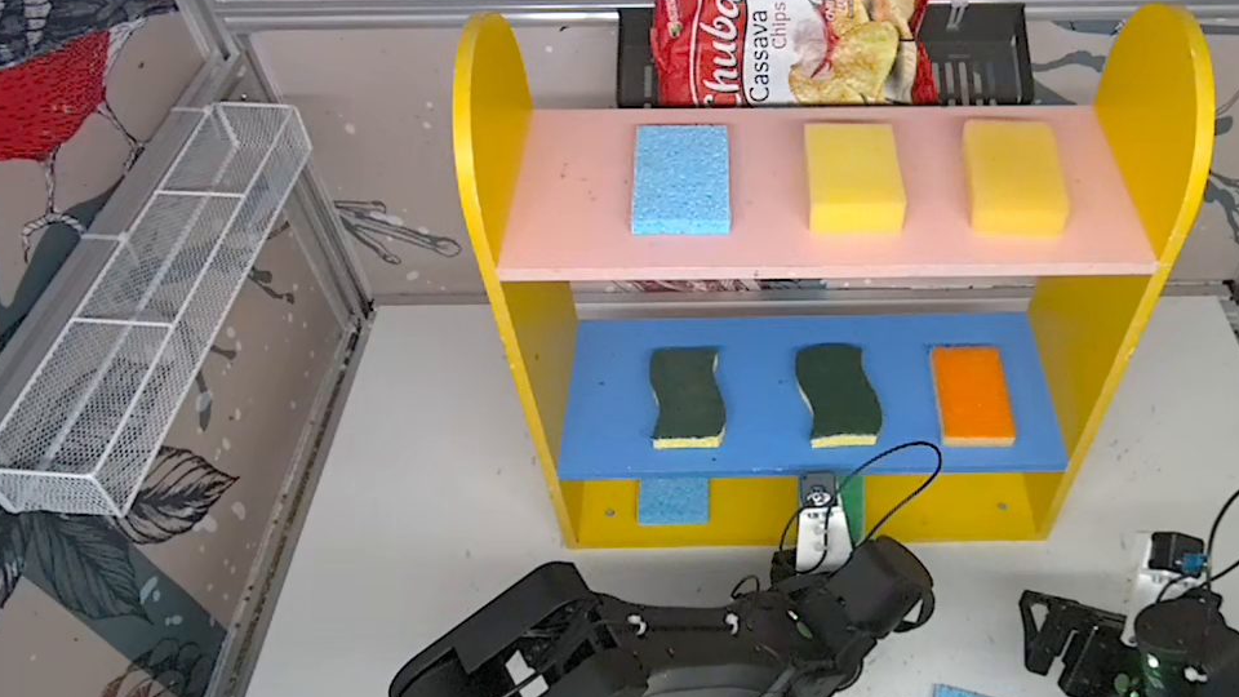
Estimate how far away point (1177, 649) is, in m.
0.605
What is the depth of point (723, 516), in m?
0.996
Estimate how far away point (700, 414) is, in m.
0.910
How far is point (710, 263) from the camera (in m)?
0.694
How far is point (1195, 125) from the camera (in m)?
0.630
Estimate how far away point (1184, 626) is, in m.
0.621
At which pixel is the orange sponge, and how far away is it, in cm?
(973, 387), 93.3 cm
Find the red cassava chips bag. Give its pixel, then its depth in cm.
(727, 34), 89.0 cm
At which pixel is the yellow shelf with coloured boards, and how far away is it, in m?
(695, 313), 1.254 m
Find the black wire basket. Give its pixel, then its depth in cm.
(971, 45), 94.4 cm
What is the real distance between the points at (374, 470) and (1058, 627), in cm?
75.7
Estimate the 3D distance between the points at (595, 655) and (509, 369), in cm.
31.8
